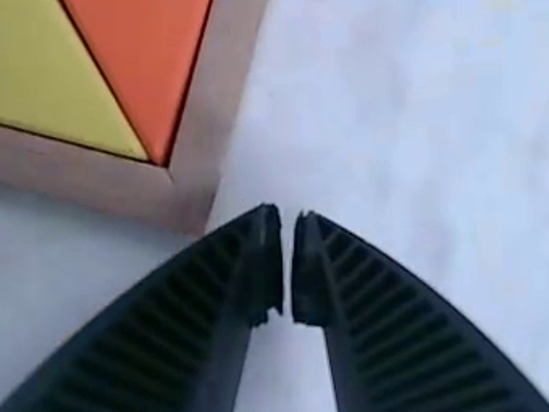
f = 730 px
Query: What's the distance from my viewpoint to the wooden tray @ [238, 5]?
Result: 124 mm
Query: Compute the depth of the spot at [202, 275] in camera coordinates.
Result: 113 mm
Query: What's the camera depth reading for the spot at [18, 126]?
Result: 126 mm
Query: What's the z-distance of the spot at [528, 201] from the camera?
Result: 129 mm
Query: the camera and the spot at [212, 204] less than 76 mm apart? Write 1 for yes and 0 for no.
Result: 0
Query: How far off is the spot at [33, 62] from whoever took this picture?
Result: 125 mm
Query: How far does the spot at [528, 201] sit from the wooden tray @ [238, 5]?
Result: 63 mm
